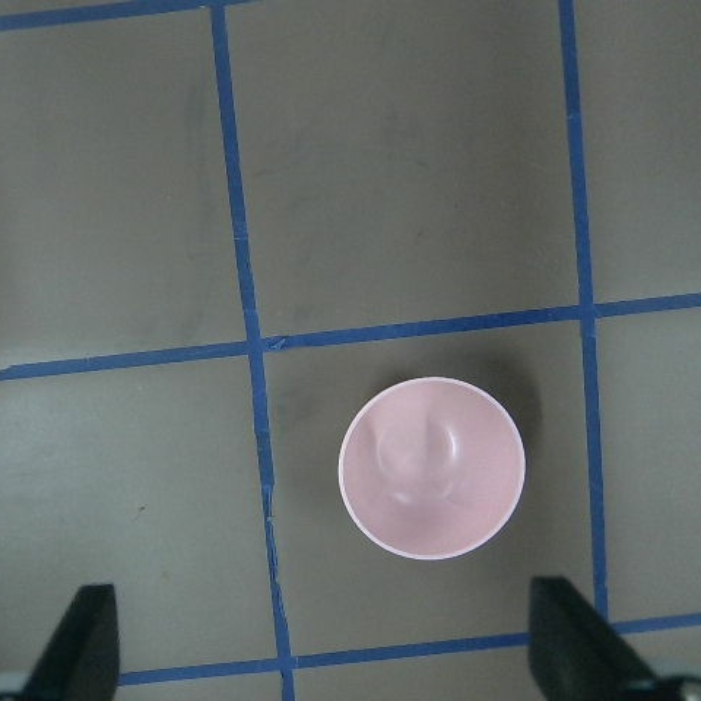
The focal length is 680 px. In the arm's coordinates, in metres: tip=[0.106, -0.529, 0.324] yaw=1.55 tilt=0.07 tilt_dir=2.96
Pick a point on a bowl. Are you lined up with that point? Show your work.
Bowl: pixel (433, 456)
Going straight down, the gripper lands at: (285, 416)
Offset right in the image: about 0.105 m
Offset up in the image: about -0.031 m
Image right, in the arm's axes = (cos(yaw), sin(yaw)) = (cos(1.55), sin(1.55)) = (0.021, 1.000)
Image up, in the arm's axes = (-sin(yaw), cos(yaw)) = (-1.000, 0.021)
Move = offset right * image right + offset up * image up = 0.105 * (0.021, 1.000) + (-0.031) * (-1.000, 0.021) = (0.033, 0.104) m
Goal = tip + move = (0.106, -0.529) + (0.033, 0.104) = (0.139, -0.425) m
Distance to move = sqrt(0.033^2 + 0.104^2) = 0.109 m
Lined up (within 0.02 m)? 0.109 >= 0.02, so no
